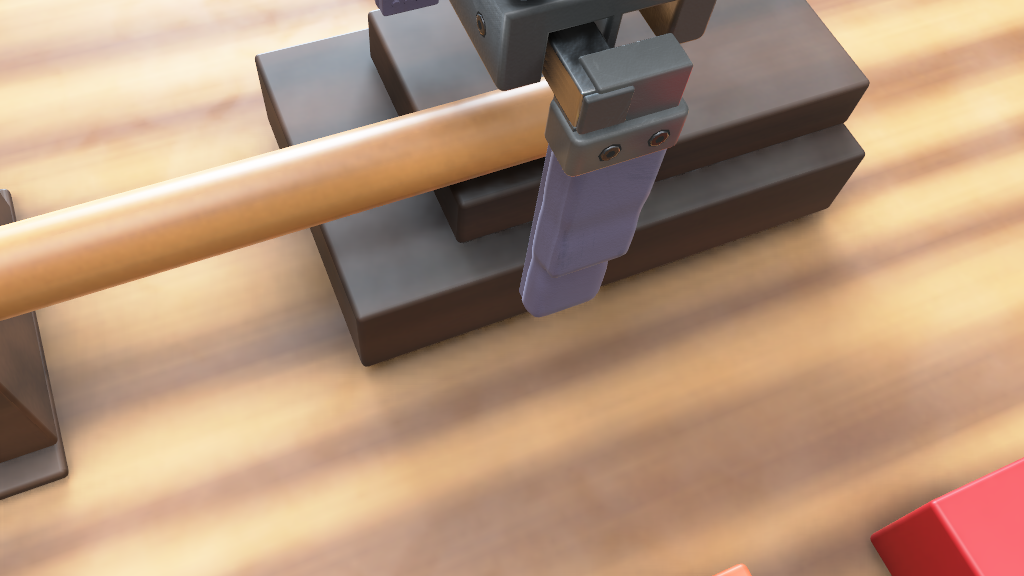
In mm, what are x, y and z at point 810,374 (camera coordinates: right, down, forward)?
(112, 32, 333)

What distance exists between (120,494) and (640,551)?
0.17 m

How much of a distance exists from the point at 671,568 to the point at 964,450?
4.75 inches

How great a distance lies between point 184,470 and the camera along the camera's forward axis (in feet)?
0.96

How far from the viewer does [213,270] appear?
33.1cm

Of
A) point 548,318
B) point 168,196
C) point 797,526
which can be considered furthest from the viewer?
point 548,318

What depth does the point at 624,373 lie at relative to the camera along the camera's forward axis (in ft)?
1.07

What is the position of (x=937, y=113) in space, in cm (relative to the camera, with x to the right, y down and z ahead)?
(19.4, -7.9, 40.4)

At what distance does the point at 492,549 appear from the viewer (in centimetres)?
29.0

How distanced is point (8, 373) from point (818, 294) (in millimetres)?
284

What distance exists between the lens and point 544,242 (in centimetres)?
21.0

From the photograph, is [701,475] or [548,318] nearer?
[701,475]

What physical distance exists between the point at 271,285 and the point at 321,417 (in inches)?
2.22

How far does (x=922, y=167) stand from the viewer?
15.26 inches

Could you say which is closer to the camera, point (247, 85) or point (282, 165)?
point (282, 165)

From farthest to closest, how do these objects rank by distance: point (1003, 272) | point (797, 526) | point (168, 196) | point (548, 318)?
point (1003, 272) > point (548, 318) > point (797, 526) > point (168, 196)

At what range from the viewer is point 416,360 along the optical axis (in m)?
0.32

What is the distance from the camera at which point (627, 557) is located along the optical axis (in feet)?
0.96

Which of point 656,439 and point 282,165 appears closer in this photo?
point 282,165

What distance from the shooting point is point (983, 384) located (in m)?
0.34

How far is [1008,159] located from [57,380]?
0.40 meters

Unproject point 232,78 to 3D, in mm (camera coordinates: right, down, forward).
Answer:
(-118, -89, 377)

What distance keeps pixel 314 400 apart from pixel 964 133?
307 mm
